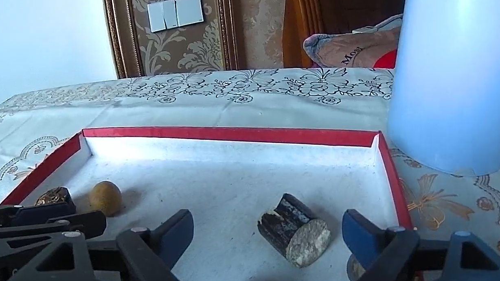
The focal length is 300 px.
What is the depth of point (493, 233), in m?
0.174
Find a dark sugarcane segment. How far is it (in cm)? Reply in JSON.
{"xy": [300, 236], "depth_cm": 16.8}
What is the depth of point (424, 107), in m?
0.250
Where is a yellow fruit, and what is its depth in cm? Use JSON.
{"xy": [106, 199], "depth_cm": 21.8}
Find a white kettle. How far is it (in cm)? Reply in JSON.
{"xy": [463, 84], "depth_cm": 21.8}
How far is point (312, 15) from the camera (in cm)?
104.3
